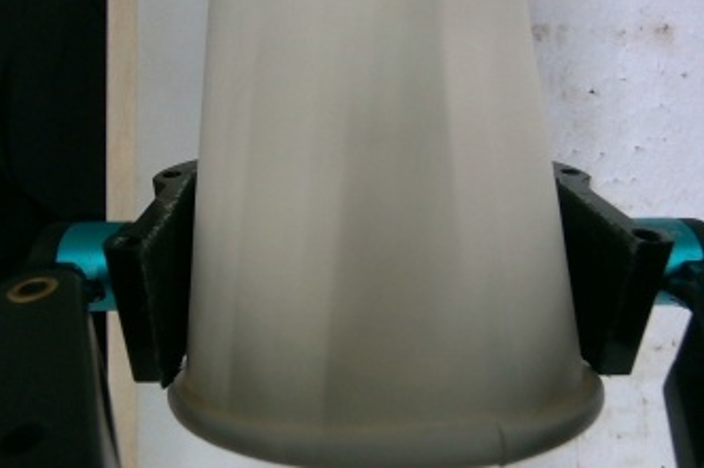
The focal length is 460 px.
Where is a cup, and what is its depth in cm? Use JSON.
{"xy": [372, 204], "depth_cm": 6.7}
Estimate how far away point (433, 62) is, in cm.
7.2
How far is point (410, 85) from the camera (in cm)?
7.1
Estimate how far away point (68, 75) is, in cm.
30.6
